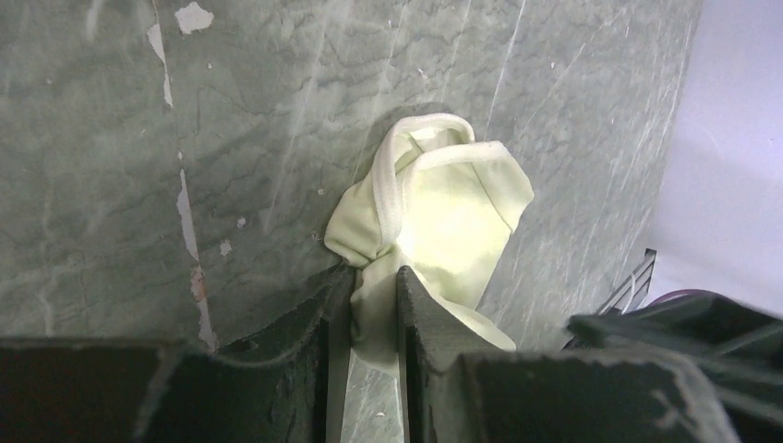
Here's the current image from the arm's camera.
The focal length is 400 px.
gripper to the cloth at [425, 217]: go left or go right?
Right.

